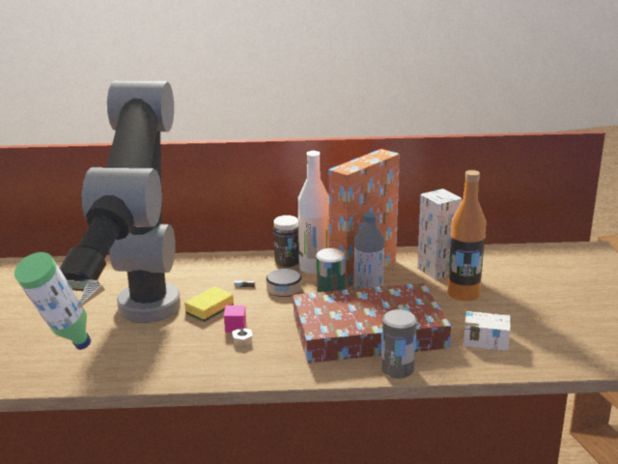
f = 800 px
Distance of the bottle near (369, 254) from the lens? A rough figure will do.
That's 183 cm.
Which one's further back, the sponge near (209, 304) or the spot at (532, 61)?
The spot at (532, 61) is further.
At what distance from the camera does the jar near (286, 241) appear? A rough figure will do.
199 cm or so.
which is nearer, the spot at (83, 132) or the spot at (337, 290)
Pretty sure it's the spot at (337, 290).
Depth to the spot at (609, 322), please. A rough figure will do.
The depth is 176 cm.
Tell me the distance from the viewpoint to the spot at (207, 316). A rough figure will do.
Maybe 179 cm.
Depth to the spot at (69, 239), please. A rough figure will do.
224 cm or so.
